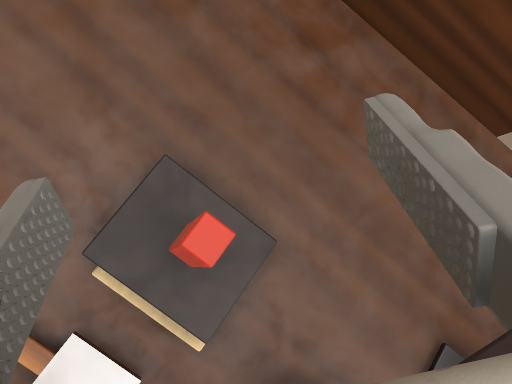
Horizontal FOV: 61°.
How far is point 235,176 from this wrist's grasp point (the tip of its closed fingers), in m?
0.287

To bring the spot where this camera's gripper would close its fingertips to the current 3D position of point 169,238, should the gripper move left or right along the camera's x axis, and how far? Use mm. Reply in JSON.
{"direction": "left", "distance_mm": 60}

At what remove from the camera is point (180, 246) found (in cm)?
26.0

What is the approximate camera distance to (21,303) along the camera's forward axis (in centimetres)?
11.3

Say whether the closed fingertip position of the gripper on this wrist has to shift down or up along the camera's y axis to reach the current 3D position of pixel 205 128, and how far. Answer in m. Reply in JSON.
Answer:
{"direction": "up", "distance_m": 0.055}

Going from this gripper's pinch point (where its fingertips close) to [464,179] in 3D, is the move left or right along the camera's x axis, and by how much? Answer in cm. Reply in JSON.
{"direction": "right", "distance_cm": 5.8}

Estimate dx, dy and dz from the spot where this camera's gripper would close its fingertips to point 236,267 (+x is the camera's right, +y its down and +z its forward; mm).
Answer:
(-3, 76, 240)

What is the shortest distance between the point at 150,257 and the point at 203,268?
46 mm

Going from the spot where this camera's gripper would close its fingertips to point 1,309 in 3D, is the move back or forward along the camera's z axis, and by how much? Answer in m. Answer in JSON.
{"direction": "back", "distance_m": 0.040}

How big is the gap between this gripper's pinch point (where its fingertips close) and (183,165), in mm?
281

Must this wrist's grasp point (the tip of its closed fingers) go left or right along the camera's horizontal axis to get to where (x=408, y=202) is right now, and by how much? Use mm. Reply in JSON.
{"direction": "right", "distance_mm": 55}

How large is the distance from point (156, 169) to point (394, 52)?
1.039 feet

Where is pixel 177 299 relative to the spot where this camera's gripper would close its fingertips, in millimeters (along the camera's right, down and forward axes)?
(-52, 100, 222)

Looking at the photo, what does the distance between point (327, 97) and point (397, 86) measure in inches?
3.62

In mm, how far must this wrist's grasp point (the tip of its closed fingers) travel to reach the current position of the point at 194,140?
289

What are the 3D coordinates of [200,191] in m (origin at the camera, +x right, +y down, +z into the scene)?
(-0.050, 0.000, 0.387)

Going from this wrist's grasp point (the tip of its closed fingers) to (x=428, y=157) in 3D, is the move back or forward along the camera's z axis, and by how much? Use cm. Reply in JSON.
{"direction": "back", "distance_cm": 4.4}

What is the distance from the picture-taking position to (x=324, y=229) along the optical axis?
0.449 m

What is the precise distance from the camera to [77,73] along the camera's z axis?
1.337ft

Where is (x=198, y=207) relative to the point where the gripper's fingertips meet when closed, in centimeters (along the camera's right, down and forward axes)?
(-3.6, 2.2, 23.9)
